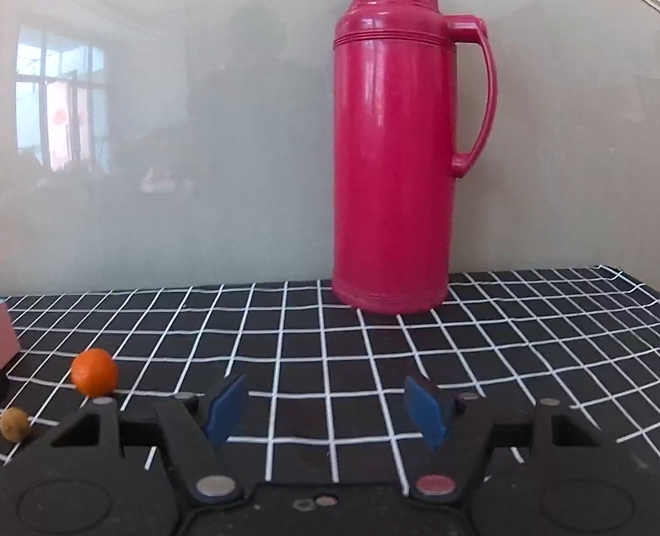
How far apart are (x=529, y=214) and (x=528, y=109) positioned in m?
0.153

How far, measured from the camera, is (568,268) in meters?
0.500

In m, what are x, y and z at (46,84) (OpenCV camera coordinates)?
(-0.400, -0.270, 0.364)

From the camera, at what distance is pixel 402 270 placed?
1.212 feet

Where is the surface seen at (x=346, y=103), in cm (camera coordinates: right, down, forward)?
(1.6, -16.5, 34.7)

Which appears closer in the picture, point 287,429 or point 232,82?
point 287,429

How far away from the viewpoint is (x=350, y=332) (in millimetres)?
345

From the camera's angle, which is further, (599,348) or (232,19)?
(232,19)

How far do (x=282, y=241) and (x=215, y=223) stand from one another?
89 mm

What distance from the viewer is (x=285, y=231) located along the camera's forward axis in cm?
46.9

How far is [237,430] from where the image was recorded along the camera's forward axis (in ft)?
0.738

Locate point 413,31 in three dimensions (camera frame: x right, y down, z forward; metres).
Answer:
(0.077, -0.221, 0.289)

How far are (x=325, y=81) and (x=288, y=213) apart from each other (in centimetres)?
17.3

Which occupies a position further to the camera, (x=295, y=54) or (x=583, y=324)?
(x=295, y=54)

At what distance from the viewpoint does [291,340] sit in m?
0.333

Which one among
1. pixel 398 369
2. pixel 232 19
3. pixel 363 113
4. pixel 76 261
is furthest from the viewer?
pixel 76 261

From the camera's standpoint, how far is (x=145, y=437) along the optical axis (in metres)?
0.077

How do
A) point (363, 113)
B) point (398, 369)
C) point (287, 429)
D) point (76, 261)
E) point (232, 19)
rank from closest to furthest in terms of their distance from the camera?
point (287, 429), point (398, 369), point (363, 113), point (232, 19), point (76, 261)

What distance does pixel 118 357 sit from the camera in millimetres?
295

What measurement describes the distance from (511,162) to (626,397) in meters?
0.344

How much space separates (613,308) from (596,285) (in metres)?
0.078

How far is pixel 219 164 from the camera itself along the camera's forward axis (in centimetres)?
43.4

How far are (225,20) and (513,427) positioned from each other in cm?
48.8
